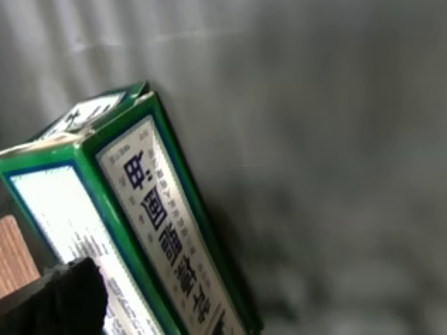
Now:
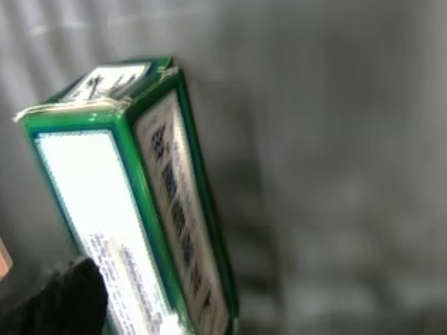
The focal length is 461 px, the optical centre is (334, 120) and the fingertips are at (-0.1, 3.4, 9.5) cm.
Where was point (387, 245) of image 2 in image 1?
[422, 277]
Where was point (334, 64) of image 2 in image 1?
[369, 86]
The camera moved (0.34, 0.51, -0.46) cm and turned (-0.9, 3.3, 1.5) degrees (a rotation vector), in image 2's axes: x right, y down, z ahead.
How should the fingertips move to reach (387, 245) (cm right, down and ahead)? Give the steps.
Same point in image 1: (422, 277)
Lens distortion: small
Without the rotation = (422, 277) rotated by (0.9, -3.3, -1.5) degrees = (398, 266)
Shift in y = 266 − 245 = 21 px
Pixels from centre = 266 − 120 = 146 px
Depth = (focal length × move down − pixels from centre × move ahead) / shift = (461 × 0.51 − 146 × (-0.46)) / 21 = (235.11 − (-67.16)) / 21 = 302.27 / 21 = 14.4 cm
Right of the camera = (x − centre x) × depth / focal length = (387 − 334) × 14.4 / 461 = 1.7 cm
Down from the camera = (y − centre y) × depth / focal length = (245 − 120) × 14.4 / 461 = 3.9 cm
From the fingertips = (right, down, depth) − fingertips = (1.7, 3.9, 14.4) − (-0.1, 3.4, 9.5) = (1.8, 0.5, 4.9) cm
If I closed now, would that point be between the fingertips? no
